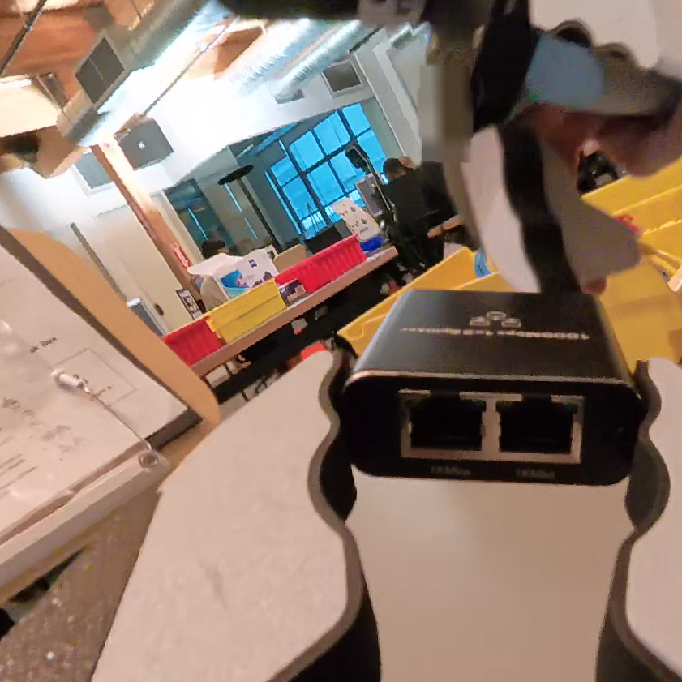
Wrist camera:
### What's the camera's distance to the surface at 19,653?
75 millimetres or so.

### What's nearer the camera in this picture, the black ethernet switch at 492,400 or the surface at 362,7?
That would be the black ethernet switch at 492,400.

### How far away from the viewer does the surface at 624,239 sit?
It's roughly 233 millimetres from the lens.

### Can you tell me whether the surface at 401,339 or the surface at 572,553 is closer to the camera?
I'd say the surface at 401,339.

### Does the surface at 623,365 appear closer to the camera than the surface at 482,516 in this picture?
yes

